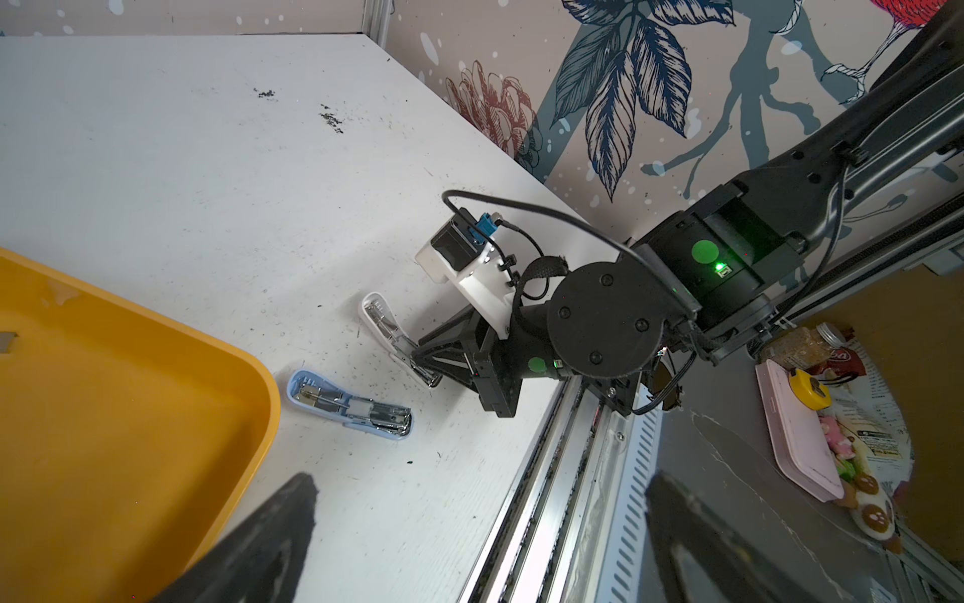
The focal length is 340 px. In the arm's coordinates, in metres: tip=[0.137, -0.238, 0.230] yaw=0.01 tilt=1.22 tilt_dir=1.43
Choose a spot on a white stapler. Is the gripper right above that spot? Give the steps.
White stapler: pixel (383, 325)
Spot straight below the gripper: (357, 567)
Gap right in the image ≈ -0.018 m (measured parallel to the ground, though from here the point appears right of the landing spot)
Gap up in the image ≈ 0.191 m
Image right, in the arm's axes = (cos(yaw), sin(yaw)) = (cos(0.01), sin(0.01)) = (1.000, 0.010)
Image up, in the arm's axes = (-sin(yaw), cos(yaw)) = (-0.010, 1.000)
Move = gap right × image right + gap up × image up = -0.018 × (1.000, 0.010) + 0.191 × (-0.010, 1.000) = (-0.020, 0.191) m
New position = tip + move = (0.137, -0.238) + (-0.020, 0.191) = (0.117, -0.047) m
Length of the move = √((-0.020)² + 0.191²) = 0.192 m
Lined up (within 0.02 m)? 0.192 ≥ 0.02, so no
